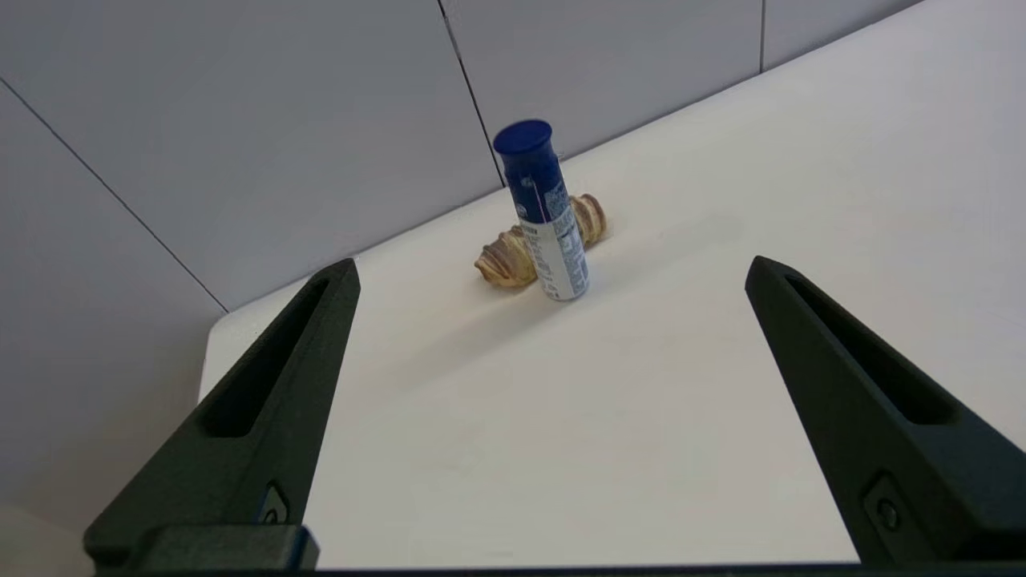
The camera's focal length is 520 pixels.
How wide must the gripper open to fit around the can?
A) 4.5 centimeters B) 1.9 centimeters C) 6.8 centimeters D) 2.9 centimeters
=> A
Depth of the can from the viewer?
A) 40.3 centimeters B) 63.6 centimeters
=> A
